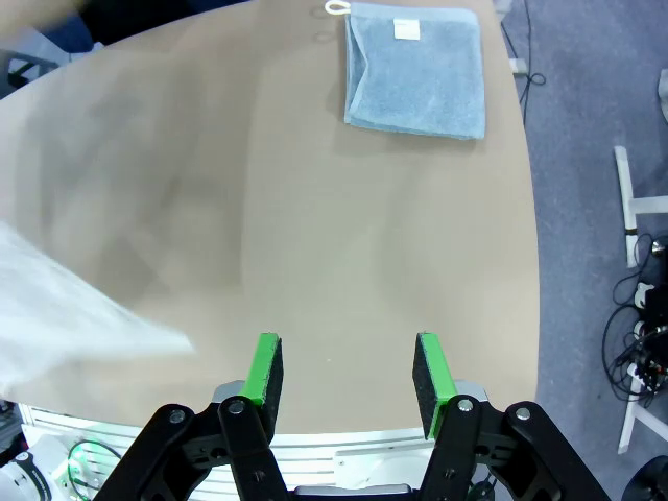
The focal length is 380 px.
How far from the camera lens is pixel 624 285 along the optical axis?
1.24m

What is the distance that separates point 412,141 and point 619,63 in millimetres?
1566

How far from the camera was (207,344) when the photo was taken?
18.43 inches

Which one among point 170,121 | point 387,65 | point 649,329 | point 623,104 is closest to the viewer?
point 387,65

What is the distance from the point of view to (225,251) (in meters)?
0.46

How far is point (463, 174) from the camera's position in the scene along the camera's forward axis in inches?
16.95

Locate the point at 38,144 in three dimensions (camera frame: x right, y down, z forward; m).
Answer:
(-0.500, -0.191, 0.477)

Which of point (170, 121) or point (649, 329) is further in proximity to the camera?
point (649, 329)

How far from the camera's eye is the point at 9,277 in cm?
49.6

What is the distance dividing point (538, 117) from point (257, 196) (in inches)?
49.54

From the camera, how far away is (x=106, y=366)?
0.48 metres

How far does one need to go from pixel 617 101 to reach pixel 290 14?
4.952 ft

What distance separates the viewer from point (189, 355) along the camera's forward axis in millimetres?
472

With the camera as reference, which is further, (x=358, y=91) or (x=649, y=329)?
(x=649, y=329)

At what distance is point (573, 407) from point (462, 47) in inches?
60.17

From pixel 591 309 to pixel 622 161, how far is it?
2.030 ft

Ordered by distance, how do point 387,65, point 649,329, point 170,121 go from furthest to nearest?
point 649,329
point 170,121
point 387,65

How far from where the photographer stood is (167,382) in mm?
477

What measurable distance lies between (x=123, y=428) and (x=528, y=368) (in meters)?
0.75

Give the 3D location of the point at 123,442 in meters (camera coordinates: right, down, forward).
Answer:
(-0.448, 0.390, 0.650)

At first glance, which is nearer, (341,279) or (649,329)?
(341,279)

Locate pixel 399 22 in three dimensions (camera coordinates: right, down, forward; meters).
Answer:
(0.081, -0.296, 0.407)

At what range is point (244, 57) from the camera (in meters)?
0.44
